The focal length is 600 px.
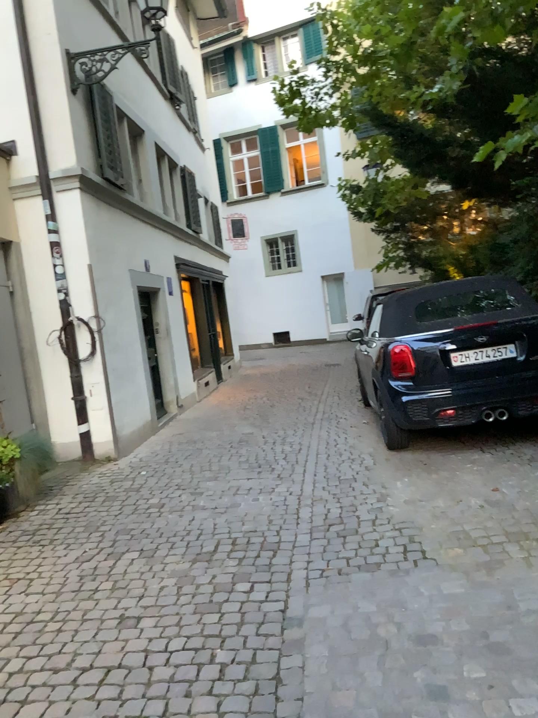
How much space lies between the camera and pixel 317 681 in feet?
7.23

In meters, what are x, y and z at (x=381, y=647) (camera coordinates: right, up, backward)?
(0.44, -1.16, -2.34)

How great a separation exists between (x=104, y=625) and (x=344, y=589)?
1.14 metres

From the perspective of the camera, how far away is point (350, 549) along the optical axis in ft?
10.9

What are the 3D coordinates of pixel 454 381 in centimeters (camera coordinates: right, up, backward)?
(154, -25, -495)

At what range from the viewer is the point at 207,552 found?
350cm

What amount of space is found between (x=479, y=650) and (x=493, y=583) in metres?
0.55

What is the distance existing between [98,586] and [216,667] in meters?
1.08

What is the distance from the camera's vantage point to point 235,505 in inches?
170

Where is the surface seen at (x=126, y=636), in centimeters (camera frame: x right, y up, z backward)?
(-63, -127, -266)

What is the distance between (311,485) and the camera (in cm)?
459

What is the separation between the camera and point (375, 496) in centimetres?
413

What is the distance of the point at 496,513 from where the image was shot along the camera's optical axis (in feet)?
11.6

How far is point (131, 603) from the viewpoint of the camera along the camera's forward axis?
2971mm

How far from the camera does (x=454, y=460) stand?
15.3 ft
